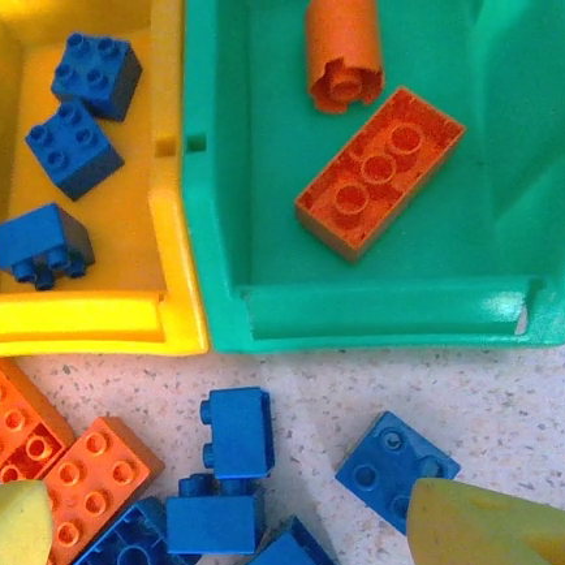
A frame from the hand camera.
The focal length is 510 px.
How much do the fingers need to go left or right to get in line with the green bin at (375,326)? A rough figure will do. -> 2 in to the right.
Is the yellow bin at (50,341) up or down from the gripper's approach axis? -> Down.
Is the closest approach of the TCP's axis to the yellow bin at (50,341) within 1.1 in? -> No.
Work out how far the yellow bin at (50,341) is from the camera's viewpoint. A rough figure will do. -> 8 in.
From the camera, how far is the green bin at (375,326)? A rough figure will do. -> 7 in.
